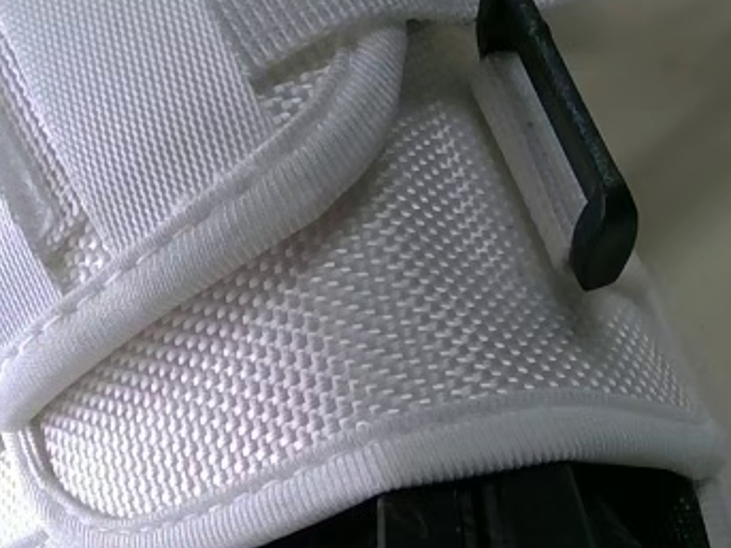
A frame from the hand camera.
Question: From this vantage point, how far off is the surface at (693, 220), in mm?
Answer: 136

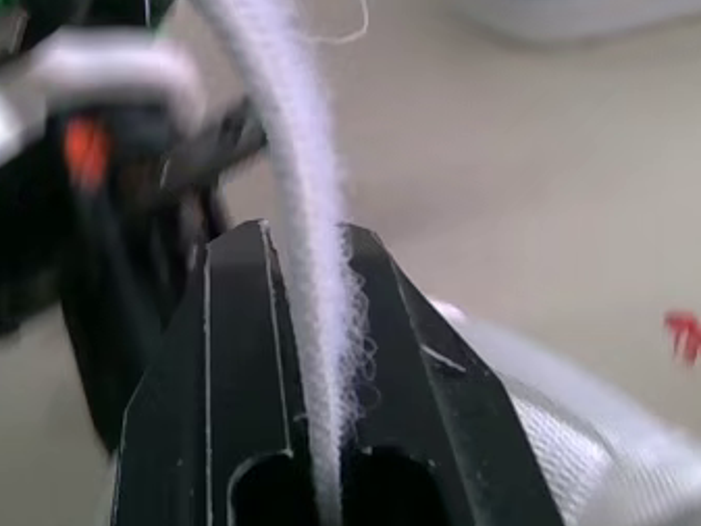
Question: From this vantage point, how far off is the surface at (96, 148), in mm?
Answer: 174

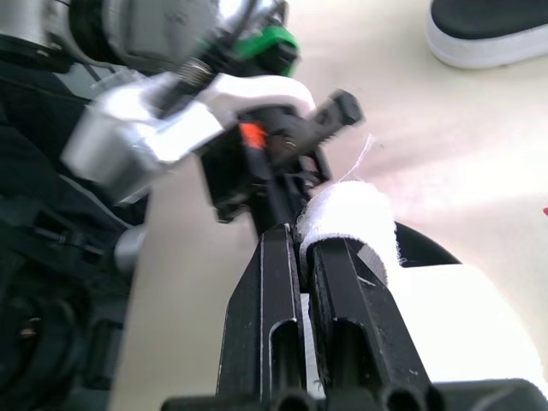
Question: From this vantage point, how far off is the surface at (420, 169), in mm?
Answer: 229

